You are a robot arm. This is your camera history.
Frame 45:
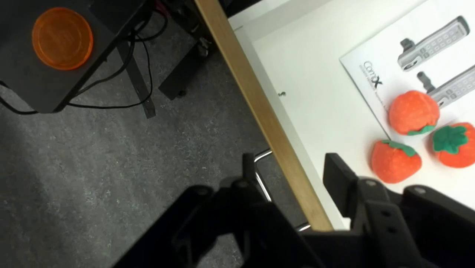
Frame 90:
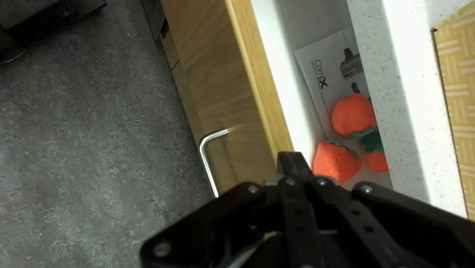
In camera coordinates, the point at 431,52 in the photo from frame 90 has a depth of 202 millimeters.
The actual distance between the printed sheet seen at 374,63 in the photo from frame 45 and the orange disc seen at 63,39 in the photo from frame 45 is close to 363 millimeters.
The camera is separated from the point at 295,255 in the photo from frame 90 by 75 millimeters.
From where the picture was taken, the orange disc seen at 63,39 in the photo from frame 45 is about 294 millimeters away.
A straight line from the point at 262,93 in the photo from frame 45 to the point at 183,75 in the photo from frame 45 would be 810 millimeters long.
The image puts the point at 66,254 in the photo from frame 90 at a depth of 842 millimeters.
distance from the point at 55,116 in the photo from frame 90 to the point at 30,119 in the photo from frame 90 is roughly 62 millimeters
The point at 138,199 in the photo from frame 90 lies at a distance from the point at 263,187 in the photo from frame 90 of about 892 millimeters.
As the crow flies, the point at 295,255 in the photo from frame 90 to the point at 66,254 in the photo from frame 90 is 1001 millimeters.
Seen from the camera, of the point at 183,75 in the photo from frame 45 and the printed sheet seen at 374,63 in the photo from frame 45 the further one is the point at 183,75 in the photo from frame 45.
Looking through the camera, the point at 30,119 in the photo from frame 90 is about 815 millimeters away.
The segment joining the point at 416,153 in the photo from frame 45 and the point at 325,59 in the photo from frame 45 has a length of 153 millimeters.
